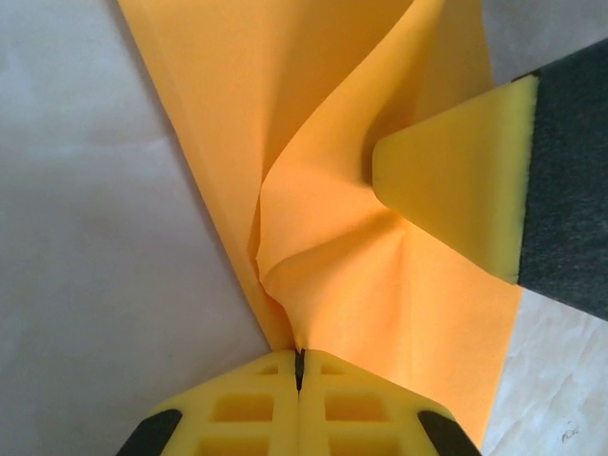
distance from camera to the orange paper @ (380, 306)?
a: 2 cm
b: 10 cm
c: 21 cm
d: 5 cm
b: 10 cm

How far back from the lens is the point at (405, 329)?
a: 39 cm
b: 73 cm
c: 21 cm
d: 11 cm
d: 11 cm

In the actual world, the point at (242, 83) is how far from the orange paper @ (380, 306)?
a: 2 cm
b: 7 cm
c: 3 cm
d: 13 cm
b: 7 cm

